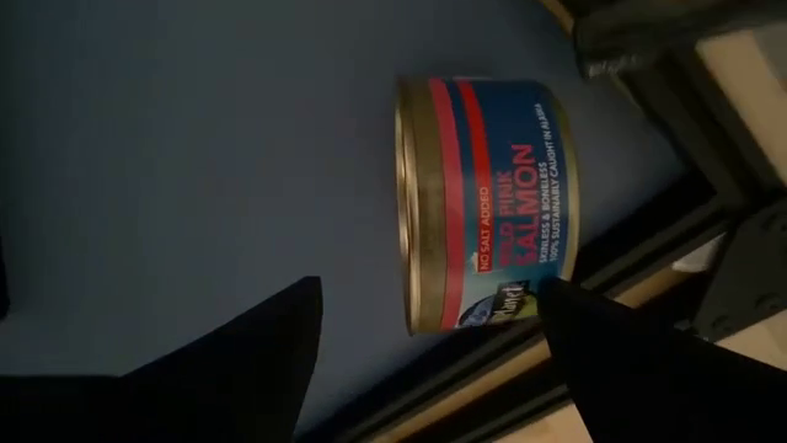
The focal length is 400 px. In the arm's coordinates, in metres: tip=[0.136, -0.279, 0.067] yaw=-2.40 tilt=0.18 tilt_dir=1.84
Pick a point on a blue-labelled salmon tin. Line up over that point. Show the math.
Blue-labelled salmon tin: pixel (485, 202)
Spot straight below the gripper: (435, 277)
Offset right in the image ~ 0.013 m
Offset up in the image ~ 0.021 m
Image right, in the arm's axes = (cos(yaw), sin(yaw)) = (cos(-2.40), sin(-2.40)) = (-0.737, -0.675)
Image up, in the arm's axes = (-sin(yaw), cos(yaw)) = (0.675, -0.737)
Move = offset right * image right + offset up * image up = 0.013 * (-0.737, -0.675) + 0.021 * (0.675, -0.737) = (0.005, -0.024) m
Target = tip + move = (0.136, -0.279) + (0.005, -0.024) = (0.141, -0.303) m
Distance to move = sqrt(0.005**2 + (-0.024)**2) = 0.025 m
Lined up before the move (within 0.02 m)? 0.025 >= 0.02, so no
